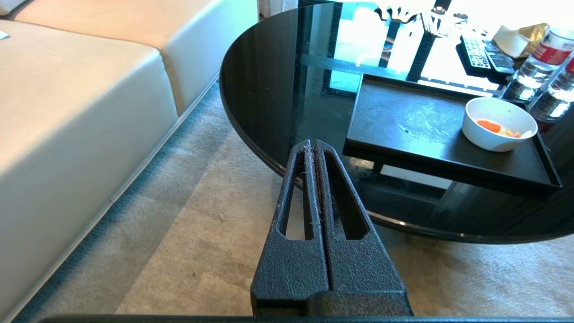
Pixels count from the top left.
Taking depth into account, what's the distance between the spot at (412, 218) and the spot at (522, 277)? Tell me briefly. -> Straight line: 664 millimetres.
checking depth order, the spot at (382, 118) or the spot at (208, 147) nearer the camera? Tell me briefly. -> Looks like the spot at (382, 118).
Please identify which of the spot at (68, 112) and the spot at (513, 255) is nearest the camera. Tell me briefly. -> The nearer one is the spot at (68, 112).
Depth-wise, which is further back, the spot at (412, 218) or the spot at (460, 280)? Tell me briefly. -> The spot at (460, 280) is the more distant one.
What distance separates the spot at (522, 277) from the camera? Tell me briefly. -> Somewhere near 828 millimetres.
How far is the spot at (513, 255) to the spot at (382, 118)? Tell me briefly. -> Approximately 670 millimetres.
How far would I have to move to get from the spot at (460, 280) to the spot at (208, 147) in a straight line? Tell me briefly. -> They're about 946 millimetres apart.
